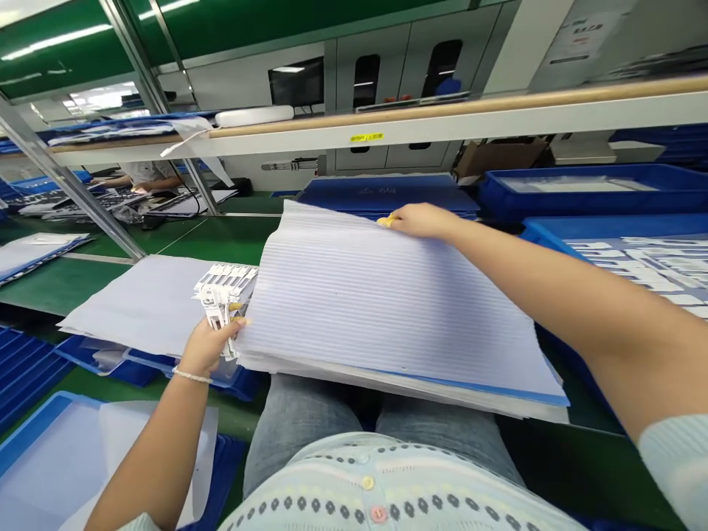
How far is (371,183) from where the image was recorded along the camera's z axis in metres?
0.850

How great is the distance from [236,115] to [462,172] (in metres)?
1.299

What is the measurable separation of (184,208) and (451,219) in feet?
4.654

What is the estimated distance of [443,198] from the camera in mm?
764

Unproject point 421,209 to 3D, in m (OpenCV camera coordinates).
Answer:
(0.093, -0.113, 0.389)

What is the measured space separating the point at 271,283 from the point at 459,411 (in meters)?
0.498

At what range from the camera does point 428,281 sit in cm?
39.5

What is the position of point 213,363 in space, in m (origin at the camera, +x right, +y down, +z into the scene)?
(-0.197, 0.184, 0.285)

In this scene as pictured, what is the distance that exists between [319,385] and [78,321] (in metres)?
0.698

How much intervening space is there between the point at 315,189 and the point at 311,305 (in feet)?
2.136

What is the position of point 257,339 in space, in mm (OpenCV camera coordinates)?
(-150, 152, 331)

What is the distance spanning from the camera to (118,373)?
745 millimetres

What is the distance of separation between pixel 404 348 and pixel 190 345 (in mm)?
312

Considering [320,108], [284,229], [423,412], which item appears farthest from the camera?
[320,108]

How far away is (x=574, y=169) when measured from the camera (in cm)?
126.8

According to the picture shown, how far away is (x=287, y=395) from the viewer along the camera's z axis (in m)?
0.504

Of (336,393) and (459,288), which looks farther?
(336,393)

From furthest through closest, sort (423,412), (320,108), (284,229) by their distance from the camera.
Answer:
(320,108)
(423,412)
(284,229)

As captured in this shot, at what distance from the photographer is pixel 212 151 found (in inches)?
16.18

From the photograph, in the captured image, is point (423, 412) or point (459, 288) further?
point (423, 412)

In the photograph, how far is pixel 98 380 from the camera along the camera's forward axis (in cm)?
89.2

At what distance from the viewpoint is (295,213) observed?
410mm
